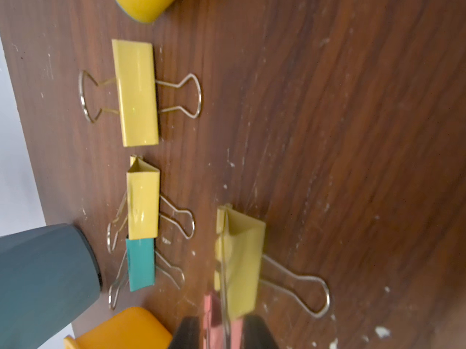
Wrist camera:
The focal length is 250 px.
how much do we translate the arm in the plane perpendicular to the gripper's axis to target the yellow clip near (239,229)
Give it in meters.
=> right by 0.013; up by 0.021
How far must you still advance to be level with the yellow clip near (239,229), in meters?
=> 0.034
